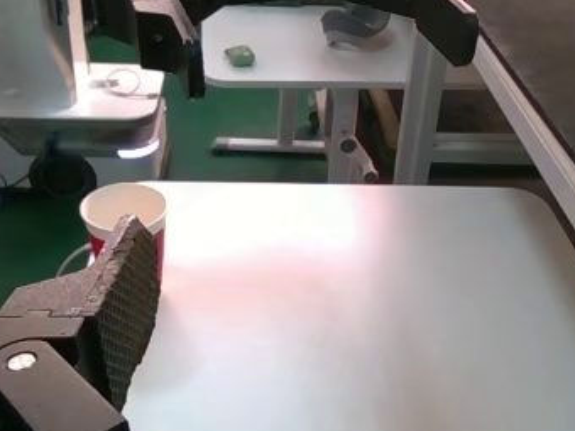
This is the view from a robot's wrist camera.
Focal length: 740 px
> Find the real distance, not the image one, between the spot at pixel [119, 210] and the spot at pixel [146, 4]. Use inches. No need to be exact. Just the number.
20
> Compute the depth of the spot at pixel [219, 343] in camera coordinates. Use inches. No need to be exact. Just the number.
29
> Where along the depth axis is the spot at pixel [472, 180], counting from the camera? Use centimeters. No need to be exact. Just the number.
126
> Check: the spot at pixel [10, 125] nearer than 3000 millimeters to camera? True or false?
true
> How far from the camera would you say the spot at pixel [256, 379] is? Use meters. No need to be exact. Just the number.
0.70
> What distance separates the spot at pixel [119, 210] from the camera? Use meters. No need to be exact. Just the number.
0.74
